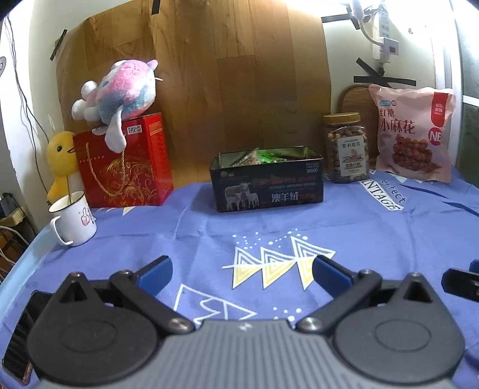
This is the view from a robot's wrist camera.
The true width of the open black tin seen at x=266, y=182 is 20 centimeters.
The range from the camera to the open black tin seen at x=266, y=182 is 38 centimeters.
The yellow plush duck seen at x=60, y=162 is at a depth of 38 centimeters.
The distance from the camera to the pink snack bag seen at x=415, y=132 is 38 centimeters.
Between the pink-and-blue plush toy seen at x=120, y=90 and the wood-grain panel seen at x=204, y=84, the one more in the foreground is the pink-and-blue plush toy.
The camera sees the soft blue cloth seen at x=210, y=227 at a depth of 35 centimeters.
